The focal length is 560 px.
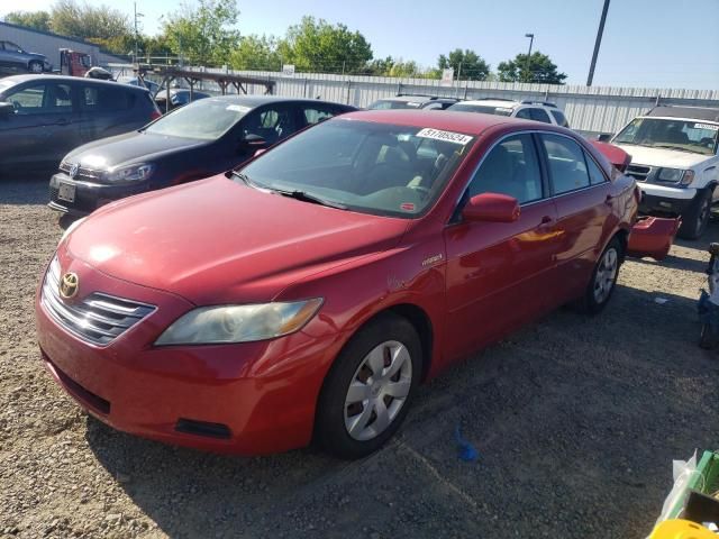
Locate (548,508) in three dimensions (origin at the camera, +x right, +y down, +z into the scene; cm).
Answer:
(87, 109, 259)

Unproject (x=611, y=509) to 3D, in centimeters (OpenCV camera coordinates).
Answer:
(117, 111, 262)

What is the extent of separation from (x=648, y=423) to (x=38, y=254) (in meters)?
5.27

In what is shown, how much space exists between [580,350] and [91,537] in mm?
3491

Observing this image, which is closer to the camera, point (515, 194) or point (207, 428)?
point (207, 428)

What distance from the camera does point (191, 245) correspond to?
8.59ft

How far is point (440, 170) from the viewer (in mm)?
3240

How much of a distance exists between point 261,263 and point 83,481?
1234 millimetres

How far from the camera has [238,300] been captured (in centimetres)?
227

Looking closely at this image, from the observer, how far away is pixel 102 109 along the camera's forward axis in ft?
29.9

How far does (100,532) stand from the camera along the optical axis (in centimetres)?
222

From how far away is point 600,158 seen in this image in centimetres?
484

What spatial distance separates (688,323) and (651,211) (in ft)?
12.4

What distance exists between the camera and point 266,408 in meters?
2.29

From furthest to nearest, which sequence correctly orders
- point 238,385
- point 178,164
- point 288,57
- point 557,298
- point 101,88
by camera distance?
point 288,57 > point 101,88 > point 178,164 > point 557,298 > point 238,385

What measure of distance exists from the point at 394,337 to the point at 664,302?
13.6ft

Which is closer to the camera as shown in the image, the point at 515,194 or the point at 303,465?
the point at 303,465

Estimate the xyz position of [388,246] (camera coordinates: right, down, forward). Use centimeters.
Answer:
(14, -11, 273)

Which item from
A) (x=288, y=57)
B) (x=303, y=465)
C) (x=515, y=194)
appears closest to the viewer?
(x=303, y=465)

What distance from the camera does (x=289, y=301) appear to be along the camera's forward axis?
2299 millimetres

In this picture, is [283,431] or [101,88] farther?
[101,88]

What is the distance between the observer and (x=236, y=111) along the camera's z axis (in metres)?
6.91

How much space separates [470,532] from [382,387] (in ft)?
2.42
